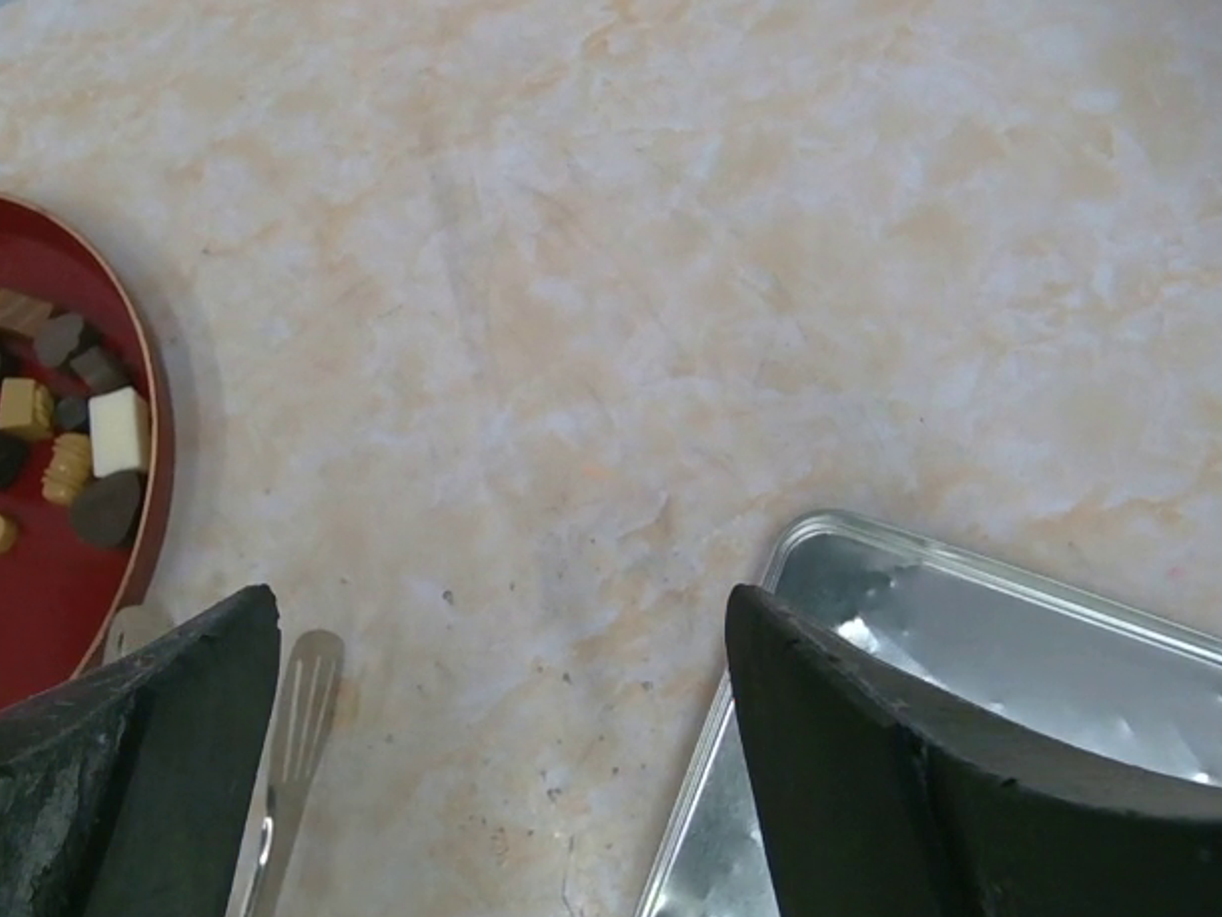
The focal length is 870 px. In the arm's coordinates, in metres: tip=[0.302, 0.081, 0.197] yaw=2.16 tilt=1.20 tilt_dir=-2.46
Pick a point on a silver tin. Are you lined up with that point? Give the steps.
Silver tin: pixel (1099, 674)
Where the gripper would land, going straight down: (618, 695)
Error right in the image ≈ 0.163 m
Error up in the image ≈ 0.004 m
Image right, in the arm's axes = (cos(yaw), sin(yaw)) = (cos(2.16), sin(2.16)) = (-0.556, 0.831)
Image up, in the arm's axes = (-sin(yaw), cos(yaw)) = (-0.831, -0.556)
Move = error right · image right + error up · image up = 0.163 · (-0.556, 0.831) + 0.004 · (-0.831, -0.556) = (-0.094, 0.133) m
Goal = tip + move = (0.302, 0.081) + (-0.094, 0.133) = (0.208, 0.214) m
Length of the move = √((-0.094)² + 0.133²) = 0.163 m
Lined up (within 0.02 m)? 0.163 ≥ 0.02, so no
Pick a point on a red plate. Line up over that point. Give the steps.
Red plate: pixel (22, 608)
Where the gripper would land, going straight down: (618, 695)
Error right in the image ≈ -0.255 m
Error up in the image ≈ 0.038 m
Image right, in the arm's axes = (cos(yaw), sin(yaw)) = (cos(2.16), sin(2.16)) = (-0.556, 0.831)
Image up, in the arm's axes = (-sin(yaw), cos(yaw)) = (-0.831, -0.556)
Move = error right · image right + error up · image up = -0.255 · (-0.556, 0.831) + 0.038 · (-0.831, -0.556) = (0.110, -0.233) m
Goal = tip + move = (0.302, 0.081) + (0.110, -0.233) = (0.412, -0.152) m
Length of the move = √(0.110² + (-0.233)²) = 0.258 m
Lined up before the move (within 0.02 m)? 0.258 ≥ 0.02, so no
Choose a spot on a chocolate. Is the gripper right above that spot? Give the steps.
Chocolate: pixel (104, 510)
Where the gripper would land, going straight down: (618, 695)
Error right in the image ≈ -0.206 m
Error up in the image ≈ 0.074 m
Image right, in the arm's axes = (cos(yaw), sin(yaw)) = (cos(2.16), sin(2.16)) = (-0.556, 0.831)
Image up, in the arm's axes = (-sin(yaw), cos(yaw)) = (-0.831, -0.556)
Move = error right · image right + error up · image up = -0.206 · (-0.556, 0.831) + 0.074 · (-0.831, -0.556) = (0.053, -0.212) m
Goal = tip + move = (0.302, 0.081) + (0.053, -0.212) = (0.355, -0.131) m
Length of the move = √(0.053² + (-0.212)²) = 0.219 m
Lined up (within 0.02 m)? 0.219 ≥ 0.02, so no
